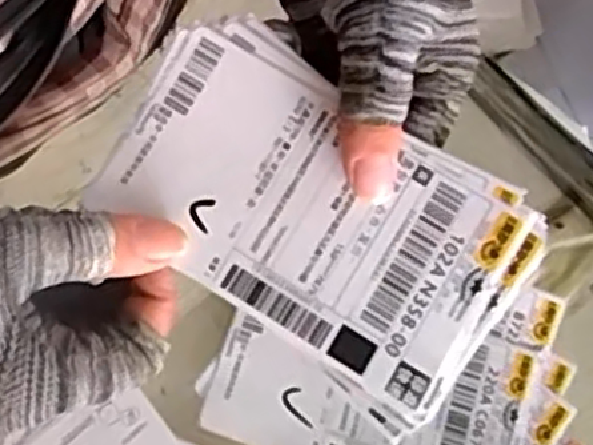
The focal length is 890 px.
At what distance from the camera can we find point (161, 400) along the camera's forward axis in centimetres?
38.6

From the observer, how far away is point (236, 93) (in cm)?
30.3

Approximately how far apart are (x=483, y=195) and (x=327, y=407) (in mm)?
132

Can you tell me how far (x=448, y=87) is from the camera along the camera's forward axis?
0.299 metres

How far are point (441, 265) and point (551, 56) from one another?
0.536 ft

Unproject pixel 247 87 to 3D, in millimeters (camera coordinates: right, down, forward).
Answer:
(-17, -47, 303)

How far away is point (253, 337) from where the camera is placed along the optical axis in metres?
0.390

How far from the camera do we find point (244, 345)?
389mm

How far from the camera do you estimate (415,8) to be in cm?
27.7

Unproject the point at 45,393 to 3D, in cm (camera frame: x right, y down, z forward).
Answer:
(-7.5, 5.1, 27.0)

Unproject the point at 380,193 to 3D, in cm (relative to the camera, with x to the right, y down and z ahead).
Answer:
(2.7, -1.0, 29.1)

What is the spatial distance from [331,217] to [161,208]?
5.7cm

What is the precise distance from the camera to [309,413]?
1.256 ft

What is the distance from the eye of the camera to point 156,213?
30.0cm

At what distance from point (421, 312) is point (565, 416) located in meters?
0.129

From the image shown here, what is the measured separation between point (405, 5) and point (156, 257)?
0.114 m

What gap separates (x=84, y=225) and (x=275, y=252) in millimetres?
64

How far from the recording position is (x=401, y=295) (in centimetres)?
29.8
